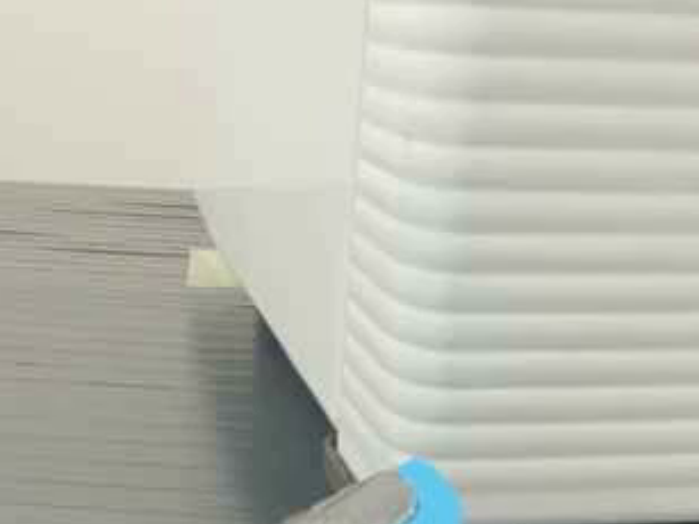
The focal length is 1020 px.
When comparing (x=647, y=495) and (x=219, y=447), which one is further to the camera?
(x=219, y=447)

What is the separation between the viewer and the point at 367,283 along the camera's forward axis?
207 millimetres

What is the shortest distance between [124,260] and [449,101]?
1.358ft

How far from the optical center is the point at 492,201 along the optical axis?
0.183 m

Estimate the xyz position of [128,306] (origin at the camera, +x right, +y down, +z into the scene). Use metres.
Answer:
(-0.105, 0.021, 0.483)

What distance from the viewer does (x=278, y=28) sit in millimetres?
294

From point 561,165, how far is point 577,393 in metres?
0.044

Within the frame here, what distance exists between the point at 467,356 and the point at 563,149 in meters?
0.041

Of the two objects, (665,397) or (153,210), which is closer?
(665,397)

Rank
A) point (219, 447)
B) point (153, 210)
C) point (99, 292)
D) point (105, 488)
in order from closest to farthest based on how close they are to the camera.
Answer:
point (105, 488) < point (219, 447) < point (99, 292) < point (153, 210)

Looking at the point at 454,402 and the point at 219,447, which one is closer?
the point at 454,402

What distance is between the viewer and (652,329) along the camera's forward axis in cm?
19.6

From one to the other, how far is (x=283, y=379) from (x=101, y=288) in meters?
0.158

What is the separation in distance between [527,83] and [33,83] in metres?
0.739

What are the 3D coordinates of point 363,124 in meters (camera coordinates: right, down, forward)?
(0.003, -0.027, 0.208)

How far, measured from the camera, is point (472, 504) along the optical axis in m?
0.200

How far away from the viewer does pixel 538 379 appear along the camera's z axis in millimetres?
195

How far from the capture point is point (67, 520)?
0.276 metres

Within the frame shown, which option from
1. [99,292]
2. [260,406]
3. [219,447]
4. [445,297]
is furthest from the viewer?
[99,292]

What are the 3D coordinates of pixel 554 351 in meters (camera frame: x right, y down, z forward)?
(0.038, 0.017, 0.194)

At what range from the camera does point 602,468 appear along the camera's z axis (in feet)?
0.665

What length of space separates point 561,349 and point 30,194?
62.1cm

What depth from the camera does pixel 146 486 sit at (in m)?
0.299
